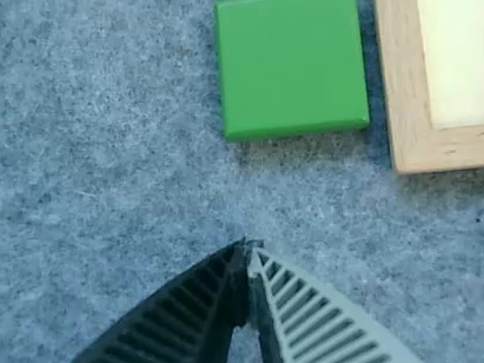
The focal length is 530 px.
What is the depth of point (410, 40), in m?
0.122
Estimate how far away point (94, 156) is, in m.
0.138
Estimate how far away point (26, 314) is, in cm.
13.7
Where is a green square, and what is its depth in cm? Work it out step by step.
Pixel: (289, 47)
Edge pixels: (220, 70), (362, 54)
Size in pixels = √((362 - 220)² + (70 - 54)²) = 143 px
Actual size ≈ 3.3 cm
Depth = focal length × actual size / size in pixels = 530 × 3.3 / 143 = 12.2 cm
